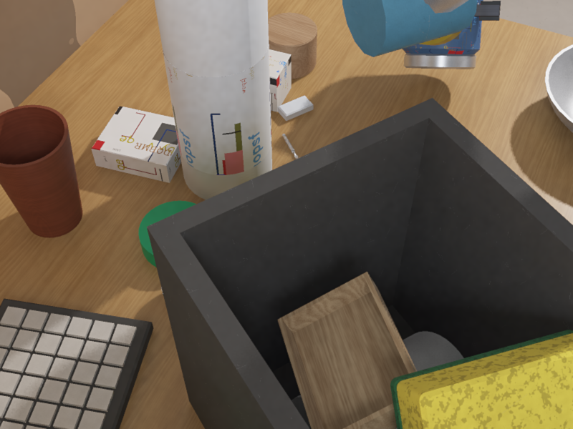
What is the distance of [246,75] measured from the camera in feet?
1.953

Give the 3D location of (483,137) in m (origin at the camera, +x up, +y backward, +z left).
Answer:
(0.079, -0.760, -0.202)

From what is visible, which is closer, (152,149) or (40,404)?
(40,404)

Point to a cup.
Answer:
(44, 178)

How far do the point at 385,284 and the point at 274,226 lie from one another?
0.572 feet

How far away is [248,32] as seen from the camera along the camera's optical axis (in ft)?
1.860

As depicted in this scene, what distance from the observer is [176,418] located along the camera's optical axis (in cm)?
56.8

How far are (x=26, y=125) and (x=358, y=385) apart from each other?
1.301 feet

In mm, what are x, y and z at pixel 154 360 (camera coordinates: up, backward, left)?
(-118, -600, 107)

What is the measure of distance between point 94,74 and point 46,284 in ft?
0.927

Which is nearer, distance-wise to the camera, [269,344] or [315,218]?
[315,218]

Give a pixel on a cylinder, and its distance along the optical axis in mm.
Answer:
(294,41), 789 mm

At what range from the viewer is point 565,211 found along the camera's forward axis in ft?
2.286

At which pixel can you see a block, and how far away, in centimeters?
(295, 108), 77.6 centimeters

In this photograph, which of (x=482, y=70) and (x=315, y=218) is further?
(x=482, y=70)

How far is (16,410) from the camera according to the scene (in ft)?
1.822

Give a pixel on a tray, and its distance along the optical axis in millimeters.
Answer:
(347,357), 429 millimeters

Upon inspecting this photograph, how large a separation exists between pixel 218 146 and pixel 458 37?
0.275 meters

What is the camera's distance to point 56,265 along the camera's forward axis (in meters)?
0.660

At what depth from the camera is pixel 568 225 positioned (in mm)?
406

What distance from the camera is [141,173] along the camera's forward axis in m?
0.723
